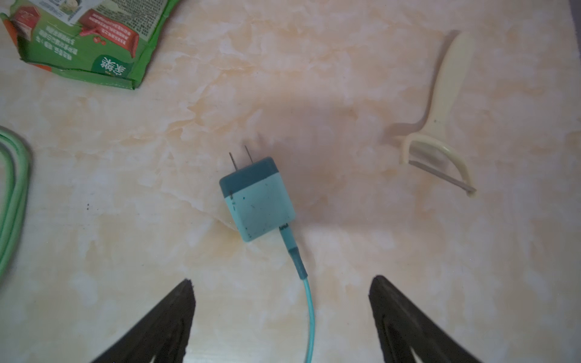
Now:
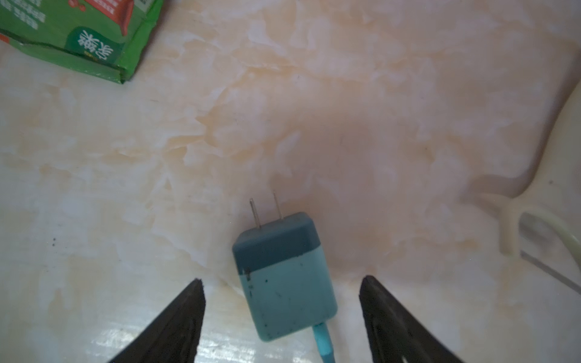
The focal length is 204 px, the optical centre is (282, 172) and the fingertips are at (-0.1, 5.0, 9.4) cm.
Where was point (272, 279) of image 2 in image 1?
[248, 196]
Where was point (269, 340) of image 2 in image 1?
[250, 239]
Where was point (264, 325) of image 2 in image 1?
[245, 228]
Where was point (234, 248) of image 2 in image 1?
[220, 182]
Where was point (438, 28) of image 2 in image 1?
[349, 31]
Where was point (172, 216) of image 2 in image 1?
[175, 177]
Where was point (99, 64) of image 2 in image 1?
[116, 78]
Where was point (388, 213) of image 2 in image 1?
[330, 157]
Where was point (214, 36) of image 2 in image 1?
[196, 52]
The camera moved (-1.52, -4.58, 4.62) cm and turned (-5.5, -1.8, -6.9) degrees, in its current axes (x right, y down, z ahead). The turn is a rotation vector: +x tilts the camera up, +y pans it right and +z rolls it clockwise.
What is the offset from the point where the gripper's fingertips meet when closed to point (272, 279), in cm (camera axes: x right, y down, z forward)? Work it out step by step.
Match in image 1: (248, 196)
Lens distortion: small
With the camera's turn undone = (248, 196) rotated by (5.5, 1.8, 6.9) degrees = (253, 172)
Parallax in y = 172 - 279 = -107 px
Pixels from centre = 172 - 172 = 0 px
Depth = (focal length · move down - pixels from centre · move ahead) / parallax = (204 · (-4.58) - 0 · 4.62) / (-107) = (-934.32 - 0) / (-107) = -934.32 / (-107) = 8.7 cm
Right of the camera ≈ -0.4 cm
Down from the camera ≈ 4.3 cm
Offset = (right, down, depth) - fingertips = (-0.4, 4.3, 8.7) - (-0.1, 5.0, 9.4) = (-0.3, -0.7, -0.7) cm
Is that point where the fingertips would close? yes
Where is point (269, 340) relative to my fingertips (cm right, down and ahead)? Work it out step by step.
Match in image 1: (250, 239)
Lens distortion: small
With the camera's turn undone = (250, 239) rotated by (5.5, 1.8, 6.9) degrees = (251, 214)
Parallax in y = 214 - 340 = -126 px
Pixels from centre = 214 - 172 = 42 px
Depth = (focal length · move down - pixels from centre · move ahead) / parallax = (204 · (-4.58) - 42 · 4.62) / (-126) = (-934.32 - 194.04) / (-126) = -1128.36 / (-126) = 9.0 cm
Right of the camera ≈ -0.6 cm
Down from the camera ≈ 6.9 cm
Offset = (right, down, depth) - fingertips = (-0.6, 6.9, 9.0) - (-0.1, 5.0, 9.4) = (-0.5, 1.9, -0.4) cm
Is that point where the fingertips would close? maybe
